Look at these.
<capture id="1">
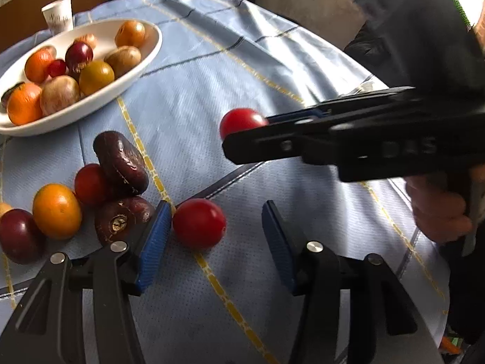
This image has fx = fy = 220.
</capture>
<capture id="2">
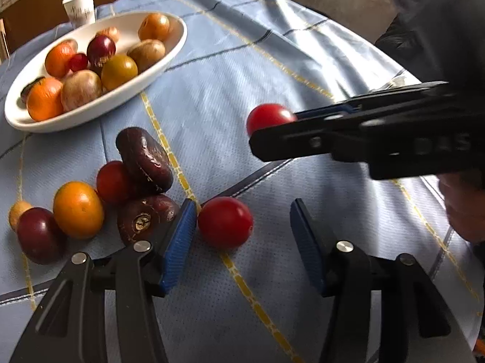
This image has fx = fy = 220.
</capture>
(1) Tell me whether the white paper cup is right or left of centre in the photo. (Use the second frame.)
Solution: left
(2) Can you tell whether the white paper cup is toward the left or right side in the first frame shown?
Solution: left
